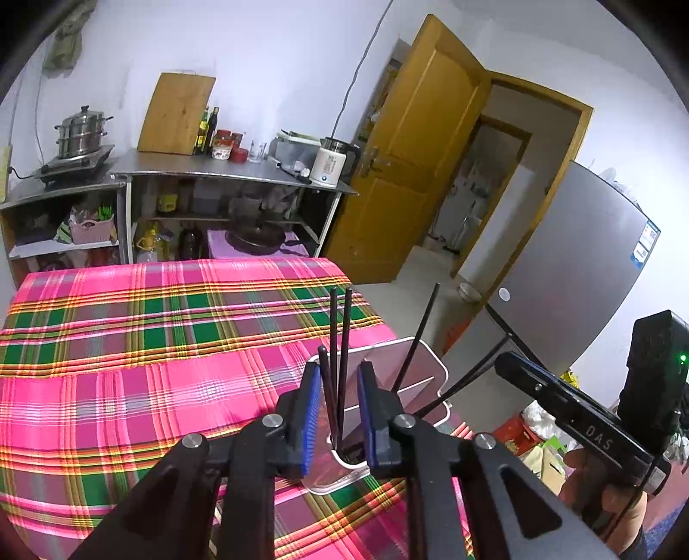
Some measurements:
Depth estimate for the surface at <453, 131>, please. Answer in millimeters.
around 1422 mm

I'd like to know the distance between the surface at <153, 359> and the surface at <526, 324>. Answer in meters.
around 1.195 m

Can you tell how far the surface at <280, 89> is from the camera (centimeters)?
around 109.2 cm

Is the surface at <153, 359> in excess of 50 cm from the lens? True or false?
false

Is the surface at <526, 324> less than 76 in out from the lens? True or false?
true

